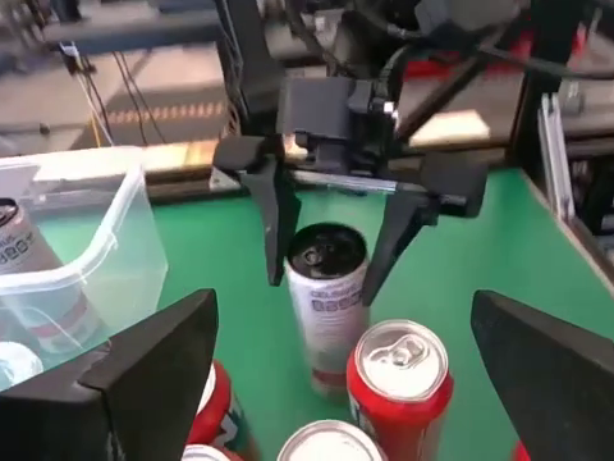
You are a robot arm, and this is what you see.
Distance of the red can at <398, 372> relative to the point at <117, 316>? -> 25.9cm
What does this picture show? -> A black robot gripper is around a tall white can with a black top on a green table, with red cans and a clear plastic bin nearby.
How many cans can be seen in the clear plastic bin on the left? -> Just one can
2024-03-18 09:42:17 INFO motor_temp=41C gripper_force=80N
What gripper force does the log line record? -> The log line records a gripper force of 80 N.
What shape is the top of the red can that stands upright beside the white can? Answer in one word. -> Round
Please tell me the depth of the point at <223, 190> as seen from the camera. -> 58.8cm
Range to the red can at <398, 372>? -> 23.7cm
